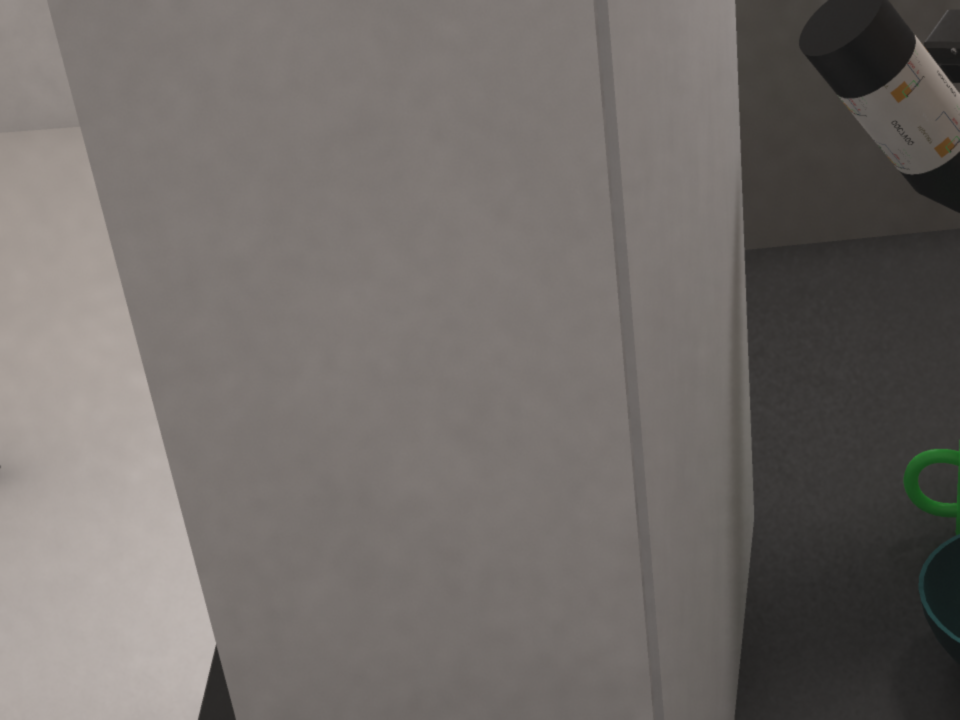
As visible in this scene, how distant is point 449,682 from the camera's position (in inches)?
24.82

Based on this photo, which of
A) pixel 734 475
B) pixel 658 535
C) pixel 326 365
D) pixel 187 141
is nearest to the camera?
pixel 187 141

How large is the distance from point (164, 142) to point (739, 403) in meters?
0.56

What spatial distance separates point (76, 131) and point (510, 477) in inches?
136.68

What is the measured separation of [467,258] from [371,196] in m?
0.04

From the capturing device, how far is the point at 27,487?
2.45 m

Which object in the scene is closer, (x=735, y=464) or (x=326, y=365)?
(x=326, y=365)

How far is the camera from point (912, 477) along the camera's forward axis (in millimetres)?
1092

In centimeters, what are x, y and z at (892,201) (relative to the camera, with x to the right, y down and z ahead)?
(39.9, -15.3, 150.2)

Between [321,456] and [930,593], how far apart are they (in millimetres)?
555

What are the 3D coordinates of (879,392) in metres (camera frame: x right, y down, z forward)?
(0.329, 0.027, 1.281)

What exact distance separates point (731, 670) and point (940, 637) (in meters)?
0.13

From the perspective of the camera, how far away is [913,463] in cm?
108.8

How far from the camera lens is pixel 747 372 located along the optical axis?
1079 mm

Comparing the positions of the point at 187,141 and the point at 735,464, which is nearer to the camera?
the point at 187,141

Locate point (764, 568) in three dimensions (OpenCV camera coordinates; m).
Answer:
(0.202, 0.148, 1.102)

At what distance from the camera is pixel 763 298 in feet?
4.73

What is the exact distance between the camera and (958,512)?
1.09 meters

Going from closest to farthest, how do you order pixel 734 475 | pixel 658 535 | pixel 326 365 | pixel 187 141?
1. pixel 187 141
2. pixel 326 365
3. pixel 658 535
4. pixel 734 475

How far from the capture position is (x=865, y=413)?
125.6 cm

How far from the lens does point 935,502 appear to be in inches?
43.44

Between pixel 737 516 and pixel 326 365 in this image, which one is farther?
pixel 737 516

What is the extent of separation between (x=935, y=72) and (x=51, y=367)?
82.54 inches
